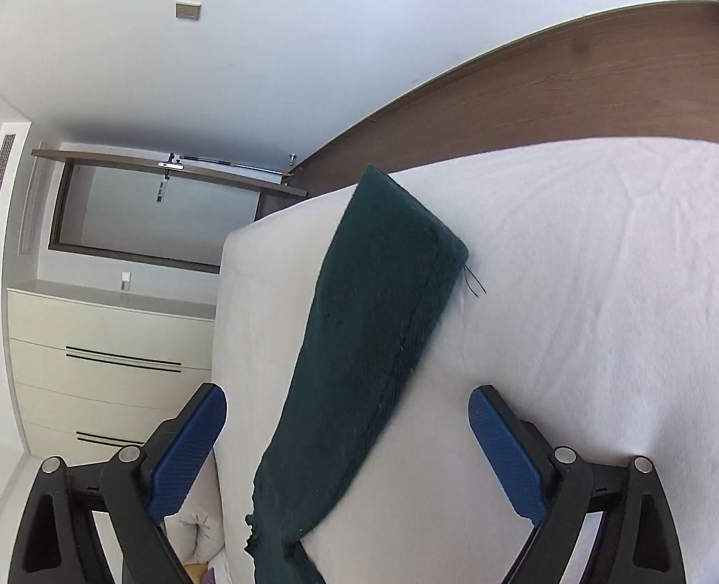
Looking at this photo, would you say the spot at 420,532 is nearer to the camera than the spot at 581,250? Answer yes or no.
no
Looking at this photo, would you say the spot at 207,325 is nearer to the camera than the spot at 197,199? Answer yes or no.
yes
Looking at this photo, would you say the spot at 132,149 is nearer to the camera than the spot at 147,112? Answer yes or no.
no
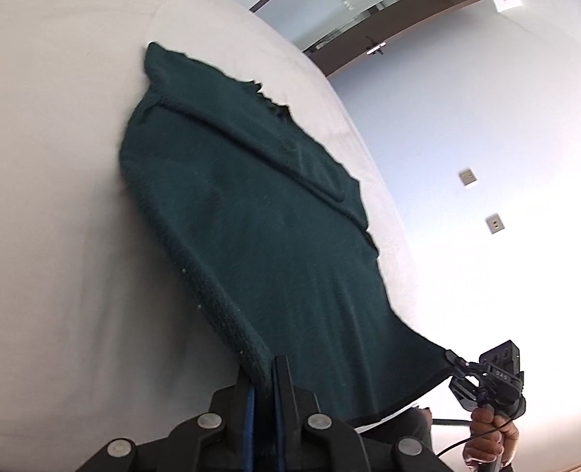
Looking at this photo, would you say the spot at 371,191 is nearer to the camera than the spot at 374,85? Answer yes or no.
yes
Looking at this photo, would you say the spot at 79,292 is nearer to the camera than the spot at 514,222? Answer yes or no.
yes
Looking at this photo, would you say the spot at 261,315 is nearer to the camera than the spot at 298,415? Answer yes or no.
no
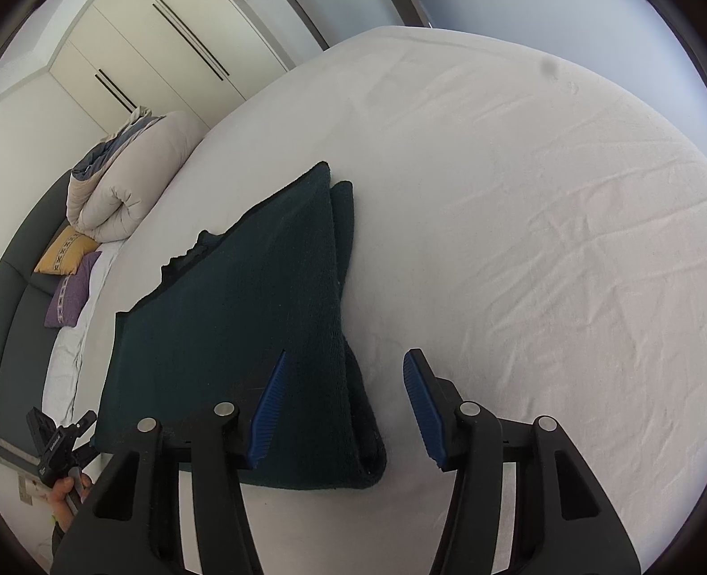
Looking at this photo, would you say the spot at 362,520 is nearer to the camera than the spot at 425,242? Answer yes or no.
yes
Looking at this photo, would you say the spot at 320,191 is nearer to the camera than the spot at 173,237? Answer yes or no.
yes
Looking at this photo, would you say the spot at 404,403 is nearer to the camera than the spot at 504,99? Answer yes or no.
yes
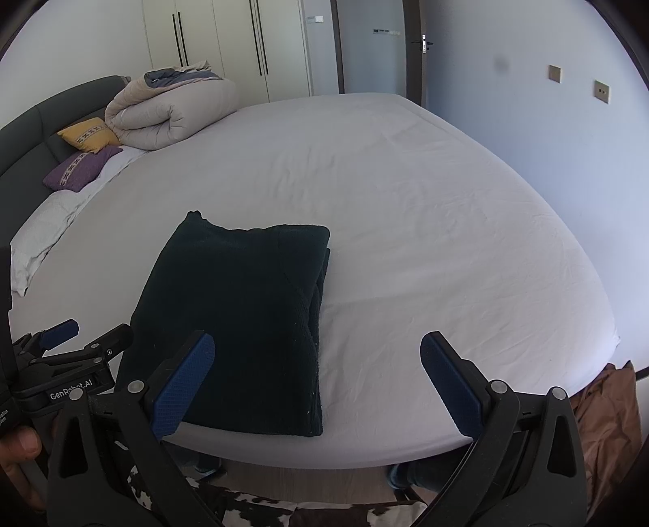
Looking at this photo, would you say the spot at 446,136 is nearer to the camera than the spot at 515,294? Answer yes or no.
no
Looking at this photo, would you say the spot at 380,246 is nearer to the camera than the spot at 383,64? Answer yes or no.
yes
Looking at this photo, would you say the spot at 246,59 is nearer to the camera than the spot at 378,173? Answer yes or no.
no
